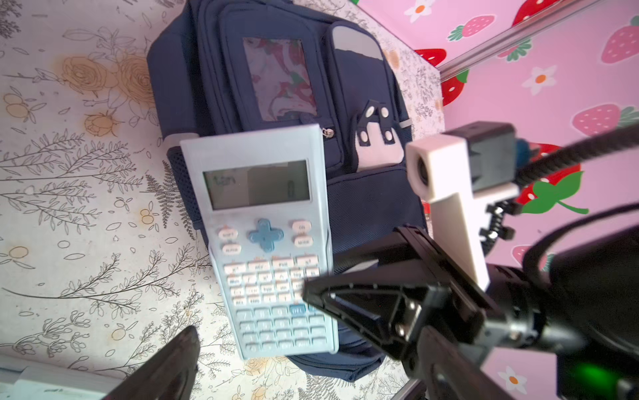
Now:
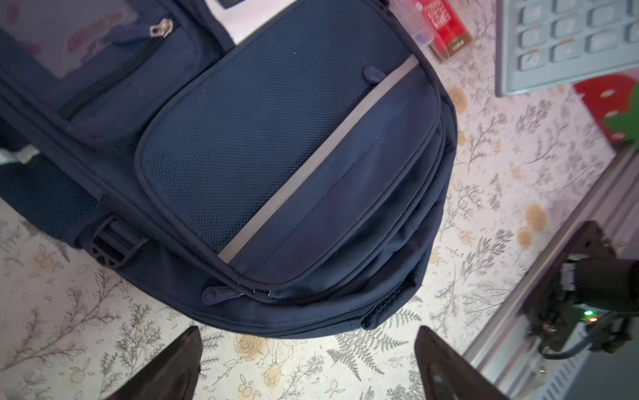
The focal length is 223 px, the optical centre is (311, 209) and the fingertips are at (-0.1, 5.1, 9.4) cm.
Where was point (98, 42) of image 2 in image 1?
[291, 113]
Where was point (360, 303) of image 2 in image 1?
[356, 362]
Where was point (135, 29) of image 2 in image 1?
[315, 123]
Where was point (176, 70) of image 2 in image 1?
[328, 162]
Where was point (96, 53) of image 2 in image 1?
[287, 118]
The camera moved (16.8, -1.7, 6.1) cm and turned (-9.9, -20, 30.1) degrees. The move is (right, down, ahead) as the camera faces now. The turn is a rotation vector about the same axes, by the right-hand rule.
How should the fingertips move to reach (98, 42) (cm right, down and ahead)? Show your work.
Match in image 1: (291, 113)
Lens distortion: small
With the camera's turn undone = (291, 113) rotated by (9.9, 20, -30.1) degrees = (308, 71)
Disparity in x = 308 - 98 = 210 px
Pixels from centre = 308 - 311 = -3 px
Depth = (focal length · move right - pixels from centre · move ahead) / disparity = (223 · 16.8 - (-3) · 6.1) / 210 = (3746.4 - (-18.3)) / 210 = 3764.7 / 210 = 17.9 cm
Right of the camera ≈ -17.0 cm
Down from the camera ≈ -12.5 cm
Offset = (right, down, depth) - fingertips = (-17.0, -12.5, 17.9) - (-0.1, 5.1, 9.4) = (-16.9, -17.6, 8.5) cm
If I closed now, would that point be between the fingertips? no
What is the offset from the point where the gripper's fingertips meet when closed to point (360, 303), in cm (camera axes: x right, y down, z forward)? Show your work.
Match in image 1: (356, 362)
Lens distortion: small
With the camera's turn undone = (356, 362) rotated by (9.9, 20, -30.1) degrees = (509, 269)
Disparity in x = 509 - 360 = 149 px
Pixels from centre = 509 - 311 = 198 px
Depth = (focal length · move right - pixels from centre · move ahead) / disparity = (223 · 16.8 - 198 · 6.1) / 149 = (3746.4 - 1207.8) / 149 = 2538.6 / 149 = 17.0 cm
Right of the camera ≈ 3.8 cm
Down from the camera ≈ 6.7 cm
Offset = (right, down, depth) - fingertips = (3.8, 6.7, 17.0) - (-0.1, 5.1, 9.4) = (3.9, 1.6, 7.6) cm
If I closed now, would that point be between the fingertips? no
